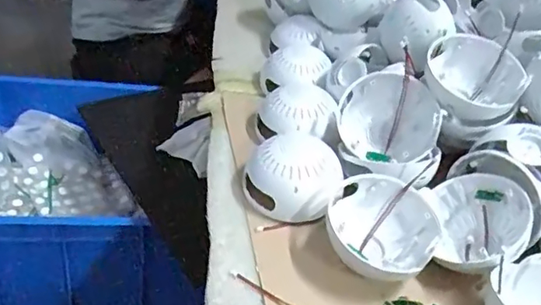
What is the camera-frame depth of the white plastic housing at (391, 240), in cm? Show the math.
Opposite edges: (326, 227), (441, 227)
Real size parallel to the image plane ≈ 11.8 cm
Apparent size = 441 - 326 = 115 px
Focal length ≈ 520 px
Depth = focal length * real size / apparent size = 520 * 11.8 / 115 = 53.4 cm
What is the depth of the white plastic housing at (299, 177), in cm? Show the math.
Opposite edges: (243, 177), (343, 177)
Real size parallel to the image plane ≈ 11.4 cm
Apparent size = 343 - 243 = 100 px
Depth = focal length * real size / apparent size = 520 * 11.4 / 100 = 59.3 cm
